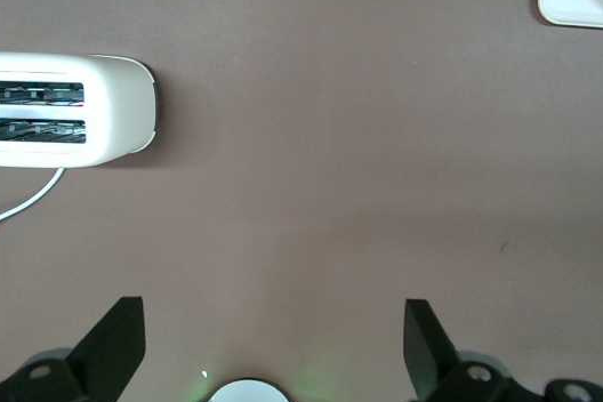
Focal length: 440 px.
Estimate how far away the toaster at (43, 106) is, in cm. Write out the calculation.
Physical size ≈ 12.7 cm
Edge pixels: (42, 166), (45, 53)
Size in pixels = √((45 − 42)² + (166 − 53)²) = 113 px
Distance from the camera = focal length × physical size / size in pixels = 440 × 12.7 / 113 = 49.5 cm
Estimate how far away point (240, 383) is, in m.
0.716
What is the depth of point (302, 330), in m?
0.703
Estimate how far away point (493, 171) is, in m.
0.661
